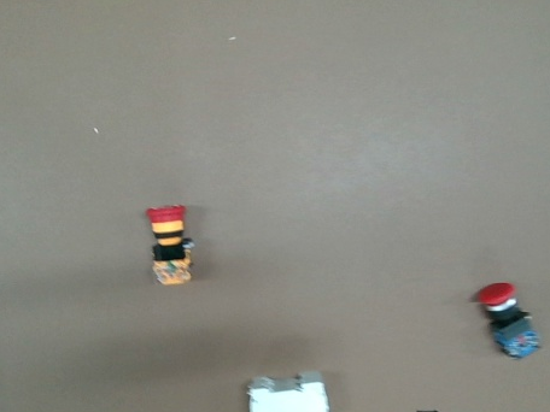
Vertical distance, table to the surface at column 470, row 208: 0 mm
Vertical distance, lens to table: 493 mm
